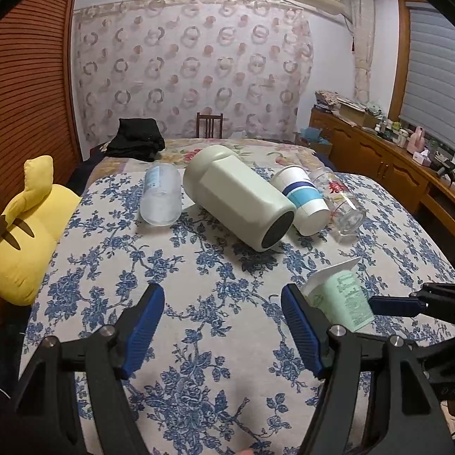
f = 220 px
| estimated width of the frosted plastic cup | 0.052 m. |
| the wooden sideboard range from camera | 1.169 m. |
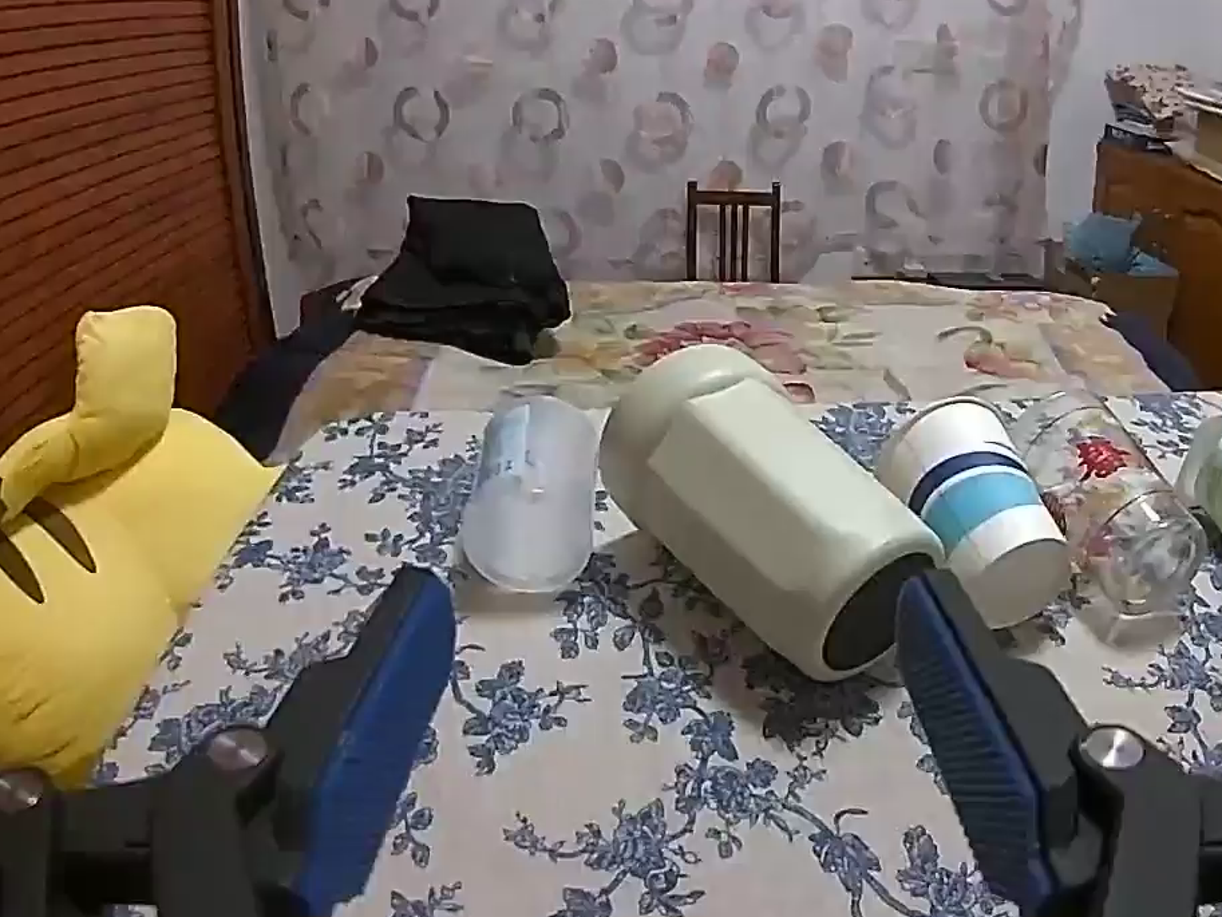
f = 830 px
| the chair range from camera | 2.180 m. |
